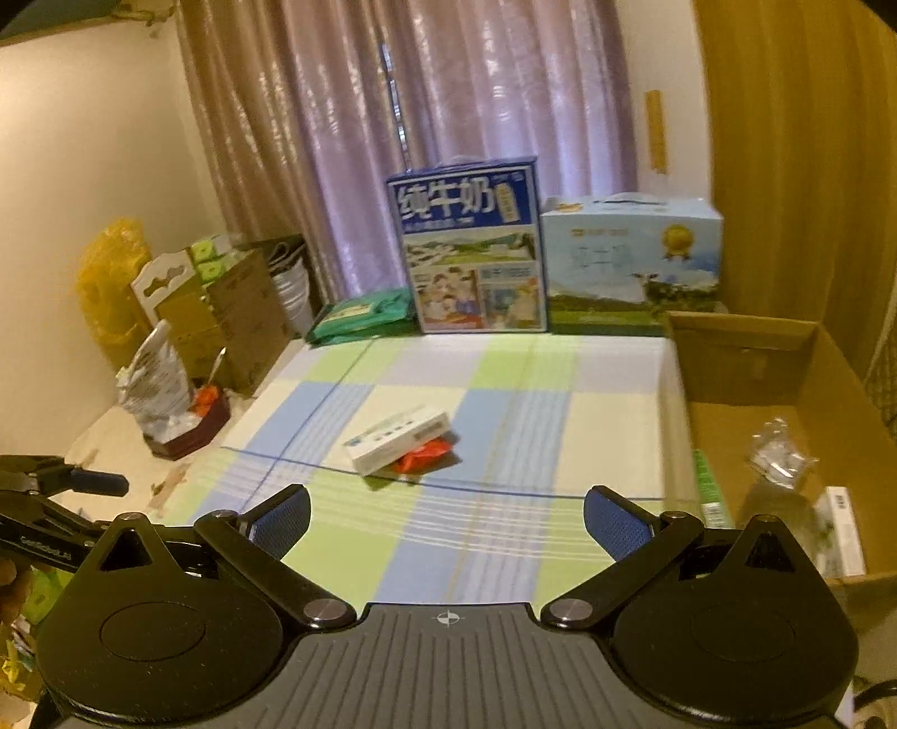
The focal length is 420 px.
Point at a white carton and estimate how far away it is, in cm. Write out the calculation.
Pixel: (406, 431)
Opposite edges: (351, 461), (442, 411)
Apparent size = √((442 − 351)² + (461 − 411)²) = 104 px
Real size ≈ 11.8 cm
Distance = focal length × real size ÷ apparent size = 420 × 11.8 ÷ 104 = 47.7 cm
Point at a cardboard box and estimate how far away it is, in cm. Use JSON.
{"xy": [627, 259], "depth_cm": 54.8}
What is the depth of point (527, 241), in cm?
58.2
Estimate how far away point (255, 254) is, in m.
1.337
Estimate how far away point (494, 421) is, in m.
0.529
